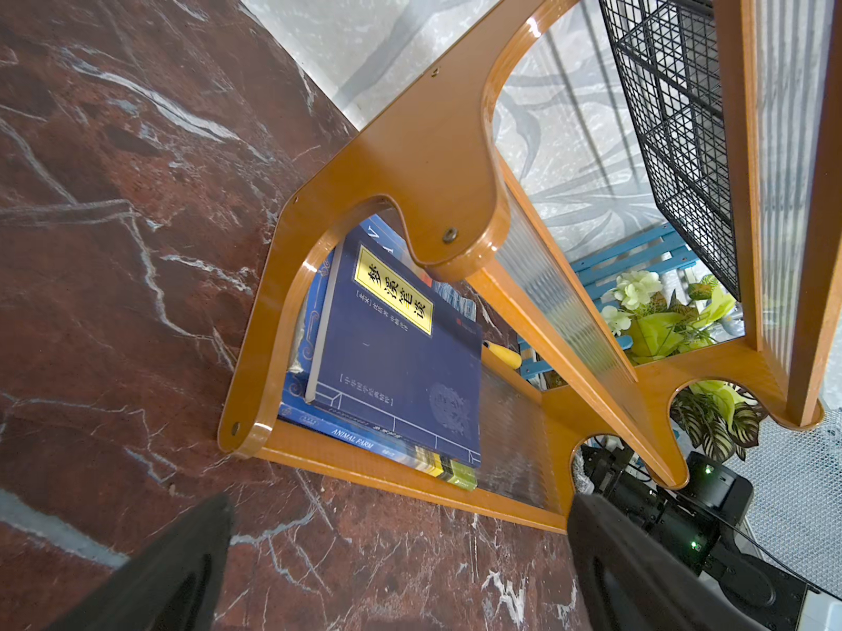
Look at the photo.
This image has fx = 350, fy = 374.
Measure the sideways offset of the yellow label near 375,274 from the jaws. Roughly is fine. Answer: The lateral move that lines the hand up with the yellow label near 375,274 is 18 mm left.
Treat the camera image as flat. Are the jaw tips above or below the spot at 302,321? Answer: In the camera image, the jaw tips are below the spot at 302,321.
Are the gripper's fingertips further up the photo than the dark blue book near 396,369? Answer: No.
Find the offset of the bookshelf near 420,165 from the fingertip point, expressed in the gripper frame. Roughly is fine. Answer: To touch the bookshelf near 420,165, the robot must shift its gripper 10 mm right, 71 mm up and 114 mm forward.
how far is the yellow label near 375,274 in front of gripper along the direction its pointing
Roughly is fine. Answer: The along-axis distance from the fingertips to the yellow label near 375,274 works out to 191 mm.
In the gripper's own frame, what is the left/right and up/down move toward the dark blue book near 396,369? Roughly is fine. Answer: To center the dark blue book near 396,369 on the tool axis, the gripper moves 2 mm left and 63 mm down.
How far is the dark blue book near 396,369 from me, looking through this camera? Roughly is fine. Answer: From the viewpoint of this photo, the dark blue book near 396,369 is 258 mm away.
